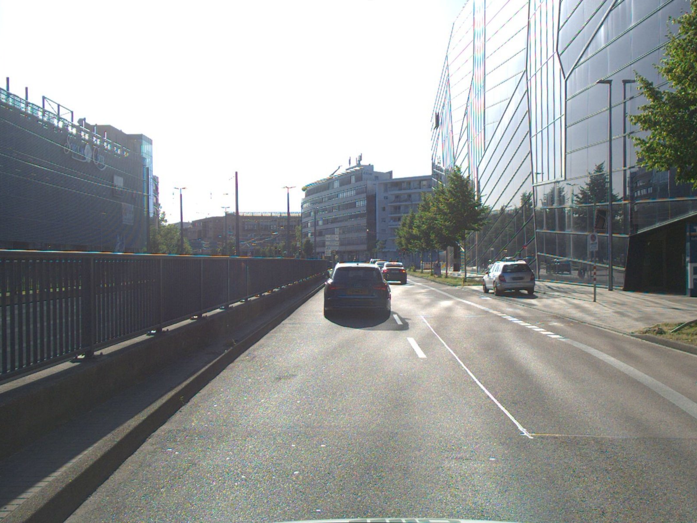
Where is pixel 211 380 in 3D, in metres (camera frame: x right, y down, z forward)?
(-1.68, 1.40, 8.71)

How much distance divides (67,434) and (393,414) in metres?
3.04

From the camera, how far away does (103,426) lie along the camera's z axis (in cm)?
585

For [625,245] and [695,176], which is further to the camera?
[625,245]

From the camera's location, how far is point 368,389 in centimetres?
817

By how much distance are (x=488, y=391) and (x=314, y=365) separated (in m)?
2.82

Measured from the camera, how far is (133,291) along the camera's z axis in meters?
8.32

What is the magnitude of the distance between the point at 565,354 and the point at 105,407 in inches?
296

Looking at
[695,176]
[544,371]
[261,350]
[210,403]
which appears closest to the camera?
[210,403]

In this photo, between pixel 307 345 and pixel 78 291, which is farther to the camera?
pixel 307 345

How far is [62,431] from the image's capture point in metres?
5.54

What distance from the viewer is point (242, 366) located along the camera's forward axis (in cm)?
1001

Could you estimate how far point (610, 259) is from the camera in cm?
3011

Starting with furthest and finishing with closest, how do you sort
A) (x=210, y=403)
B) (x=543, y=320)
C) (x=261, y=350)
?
(x=543, y=320), (x=261, y=350), (x=210, y=403)

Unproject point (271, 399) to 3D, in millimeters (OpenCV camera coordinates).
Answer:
(-832, 1420, 7625)

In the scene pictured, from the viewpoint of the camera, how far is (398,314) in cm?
1937

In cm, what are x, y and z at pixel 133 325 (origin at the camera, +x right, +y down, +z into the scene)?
(-250, 71, 826)

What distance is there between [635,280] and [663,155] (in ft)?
60.4

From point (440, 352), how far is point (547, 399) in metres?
3.96

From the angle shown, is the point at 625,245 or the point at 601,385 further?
the point at 625,245

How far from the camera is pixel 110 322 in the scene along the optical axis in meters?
7.48

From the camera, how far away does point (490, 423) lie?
6521mm

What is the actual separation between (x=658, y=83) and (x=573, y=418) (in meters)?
9.09
